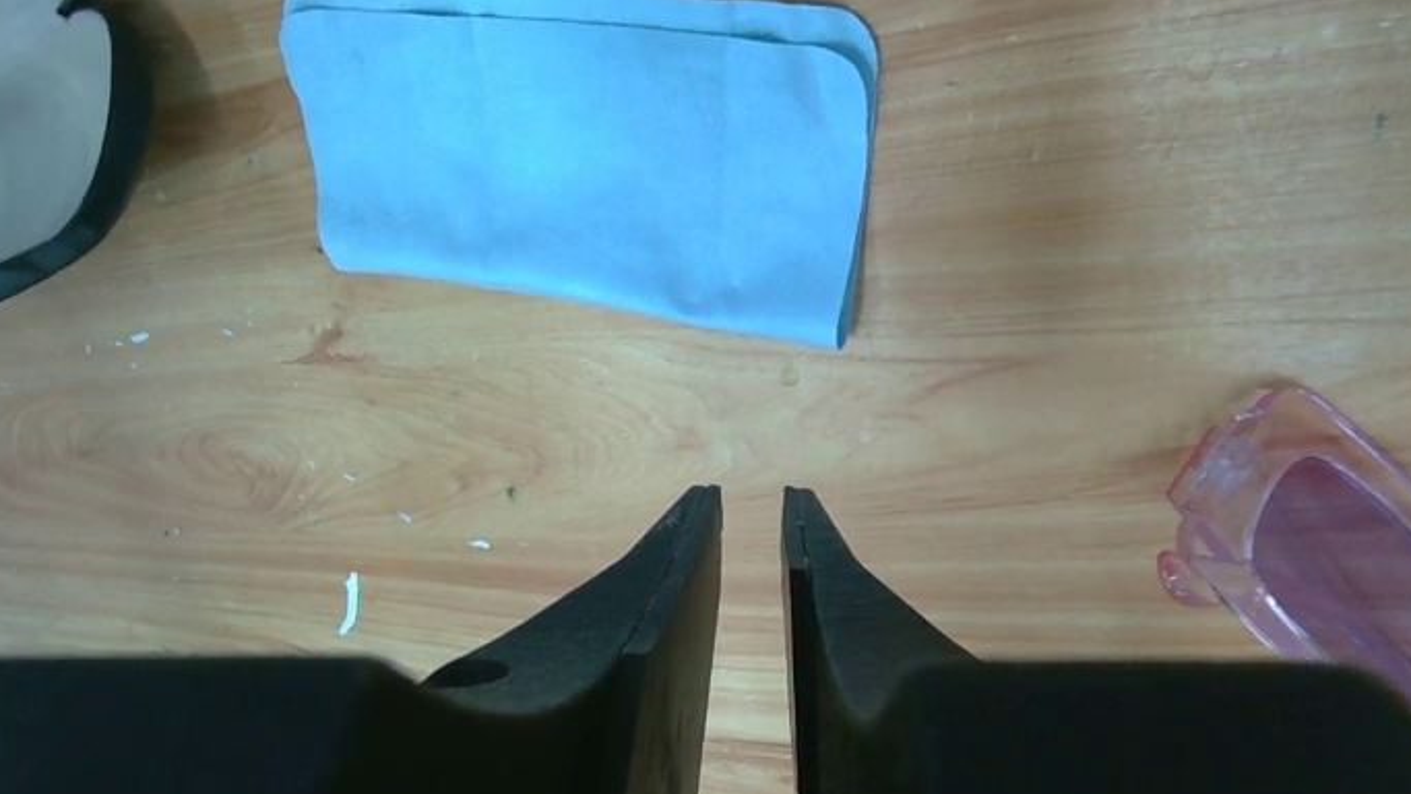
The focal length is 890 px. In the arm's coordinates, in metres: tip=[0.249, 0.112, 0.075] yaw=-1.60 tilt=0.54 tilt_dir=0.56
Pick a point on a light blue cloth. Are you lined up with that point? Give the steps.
Light blue cloth: at (596, 145)
Where the gripper would land: (843, 372)
Gap right in the image ~ -0.056 m
Gap up in the image ~ 0.048 m
Image right, in the arm's axes = (cos(yaw), sin(yaw)) = (cos(-1.60), sin(-1.60)) = (-0.029, -1.000)
Image up, in the arm's axes = (-sin(yaw), cos(yaw)) = (1.000, -0.029)
Move = gap right * image right + gap up * image up = -0.056 * (-0.029, -1.000) + 0.048 * (1.000, -0.029) = (0.050, 0.055) m
Target = tip + move = (0.249, 0.112) + (0.050, 0.055) = (0.299, 0.167) m
Distance to move = sqrt(0.050**2 + 0.055**2) = 0.074 m
Lined up (within 0.02 m)? 0.074 >= 0.02, so no
